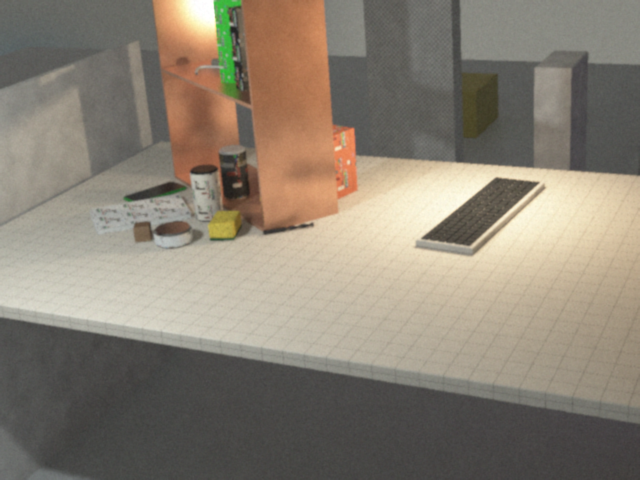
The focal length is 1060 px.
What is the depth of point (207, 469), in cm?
276.4
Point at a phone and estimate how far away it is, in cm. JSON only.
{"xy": [156, 192], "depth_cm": 266.7}
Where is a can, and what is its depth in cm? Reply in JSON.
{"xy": [173, 235], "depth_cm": 231.5}
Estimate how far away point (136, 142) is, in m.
3.076
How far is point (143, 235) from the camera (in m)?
2.372
